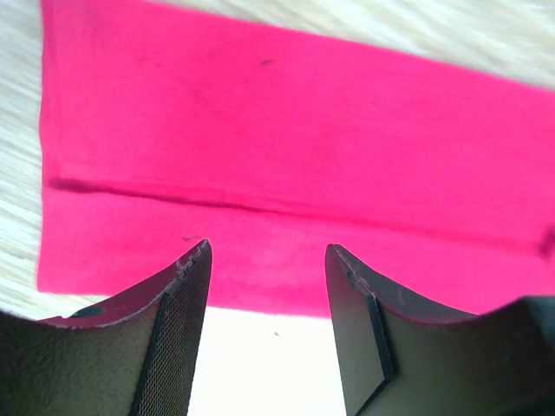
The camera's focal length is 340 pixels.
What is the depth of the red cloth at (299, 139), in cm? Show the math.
Physical size ≈ 22.3 cm
Edge pixels: (283, 312), (309, 34)
Apparent size = √((309 − 283)² + (312 − 34)²) = 279 px
Distance from the camera = focal length × physical size ÷ apparent size = 340 × 22.3 ÷ 279 = 27.2 cm
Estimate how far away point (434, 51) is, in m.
0.260
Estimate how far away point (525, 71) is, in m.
0.267
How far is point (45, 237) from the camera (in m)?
0.268
